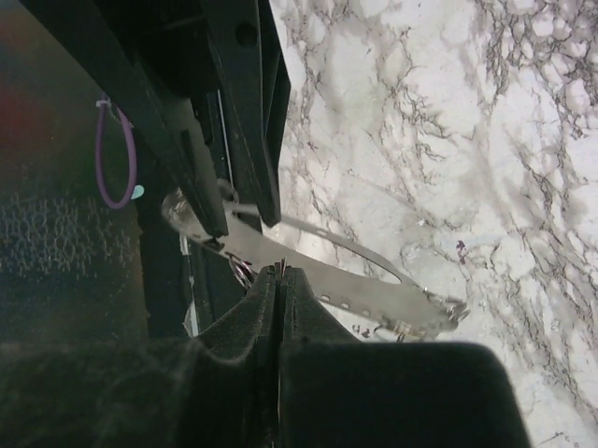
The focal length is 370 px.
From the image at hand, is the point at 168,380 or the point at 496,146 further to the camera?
the point at 496,146

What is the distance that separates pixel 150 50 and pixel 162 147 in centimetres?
3.8

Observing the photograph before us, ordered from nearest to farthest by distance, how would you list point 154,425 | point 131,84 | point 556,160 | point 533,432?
1. point 154,425
2. point 131,84
3. point 533,432
4. point 556,160

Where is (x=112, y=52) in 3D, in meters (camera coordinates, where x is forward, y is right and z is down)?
(0.124, -0.065, -0.059)

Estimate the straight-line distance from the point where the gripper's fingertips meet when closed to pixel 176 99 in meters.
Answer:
0.089

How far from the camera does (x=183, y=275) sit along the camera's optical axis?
1.420ft

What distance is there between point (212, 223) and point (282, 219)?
0.852ft

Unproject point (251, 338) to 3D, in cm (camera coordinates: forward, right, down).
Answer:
(7.6, -1.0, 2.3)

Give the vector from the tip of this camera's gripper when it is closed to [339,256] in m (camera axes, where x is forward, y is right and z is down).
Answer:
(0.255, 0.047, 0.013)

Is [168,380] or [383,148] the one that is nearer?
[168,380]

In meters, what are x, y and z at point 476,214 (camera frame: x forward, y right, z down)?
(0.385, 0.185, -0.013)

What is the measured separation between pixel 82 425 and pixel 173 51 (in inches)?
6.29

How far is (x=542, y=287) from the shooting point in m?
0.361

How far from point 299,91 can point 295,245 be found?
0.192m

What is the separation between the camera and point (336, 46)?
0.451 meters

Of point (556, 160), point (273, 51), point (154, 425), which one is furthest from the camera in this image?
point (556, 160)

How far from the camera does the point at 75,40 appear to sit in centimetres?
12.0

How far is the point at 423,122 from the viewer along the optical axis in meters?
0.413

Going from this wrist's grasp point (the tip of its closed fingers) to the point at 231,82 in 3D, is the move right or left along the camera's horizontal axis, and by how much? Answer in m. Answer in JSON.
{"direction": "left", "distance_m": 0.020}

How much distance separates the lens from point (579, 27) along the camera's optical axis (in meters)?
0.400

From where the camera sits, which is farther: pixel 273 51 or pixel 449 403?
pixel 273 51

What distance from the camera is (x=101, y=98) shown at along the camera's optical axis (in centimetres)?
50.0

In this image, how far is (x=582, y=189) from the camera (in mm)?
370

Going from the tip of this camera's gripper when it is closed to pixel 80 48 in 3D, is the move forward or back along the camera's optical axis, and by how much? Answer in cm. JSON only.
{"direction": "back", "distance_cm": 2.8}

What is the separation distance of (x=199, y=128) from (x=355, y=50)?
337mm

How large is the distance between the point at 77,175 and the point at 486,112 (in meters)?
0.516

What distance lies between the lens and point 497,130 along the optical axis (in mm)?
397
